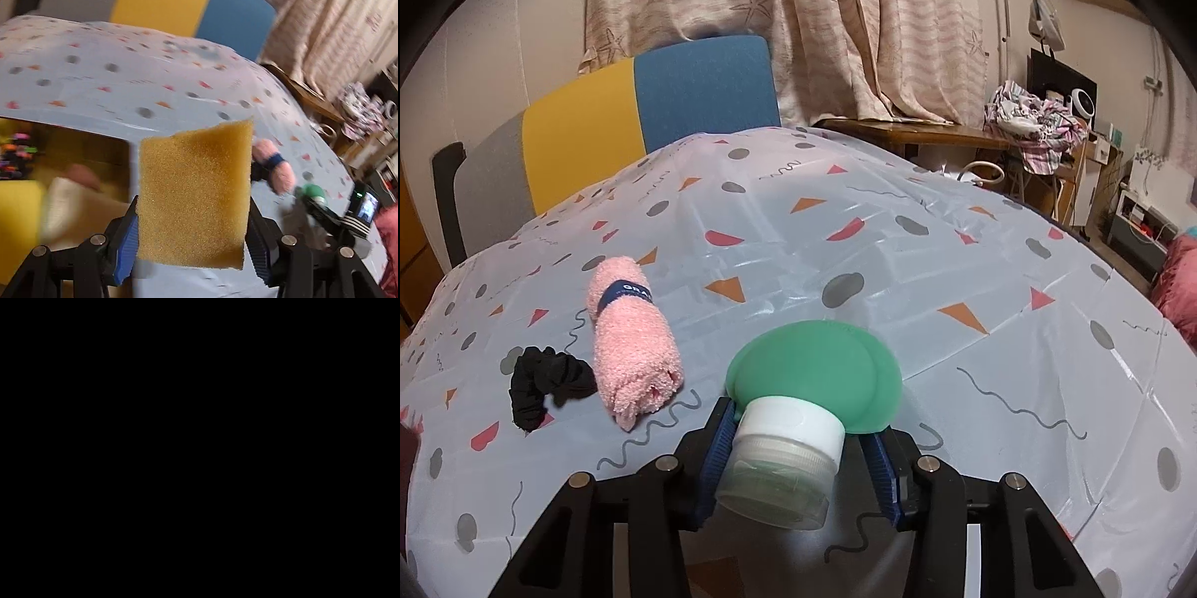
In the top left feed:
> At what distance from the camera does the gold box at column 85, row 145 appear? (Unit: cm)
24.5
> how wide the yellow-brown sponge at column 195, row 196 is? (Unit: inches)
2.1
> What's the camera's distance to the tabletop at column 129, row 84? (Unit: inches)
17.3
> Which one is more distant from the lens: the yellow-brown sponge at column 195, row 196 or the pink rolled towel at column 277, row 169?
pink rolled towel
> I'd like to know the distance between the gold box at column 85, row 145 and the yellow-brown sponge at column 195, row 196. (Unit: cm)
20.7
